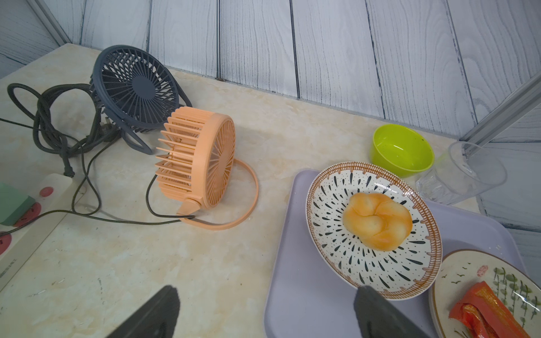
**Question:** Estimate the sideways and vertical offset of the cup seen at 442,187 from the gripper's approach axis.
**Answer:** 289 millimetres right, 62 millimetres down

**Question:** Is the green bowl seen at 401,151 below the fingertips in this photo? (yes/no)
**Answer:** no

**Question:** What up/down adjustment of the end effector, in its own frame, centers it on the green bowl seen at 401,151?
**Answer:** 40 millimetres down

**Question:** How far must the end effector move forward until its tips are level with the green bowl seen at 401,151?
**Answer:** around 322 millimetres

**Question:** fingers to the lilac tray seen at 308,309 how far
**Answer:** around 198 millimetres

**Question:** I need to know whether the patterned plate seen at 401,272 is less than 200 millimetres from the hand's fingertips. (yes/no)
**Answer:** no

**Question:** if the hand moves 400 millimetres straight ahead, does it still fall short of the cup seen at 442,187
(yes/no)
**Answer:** no

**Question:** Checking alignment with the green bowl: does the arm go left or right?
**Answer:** right

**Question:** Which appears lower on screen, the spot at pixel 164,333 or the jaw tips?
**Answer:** the spot at pixel 164,333

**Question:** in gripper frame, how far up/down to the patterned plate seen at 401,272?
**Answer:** 138 millimetres down

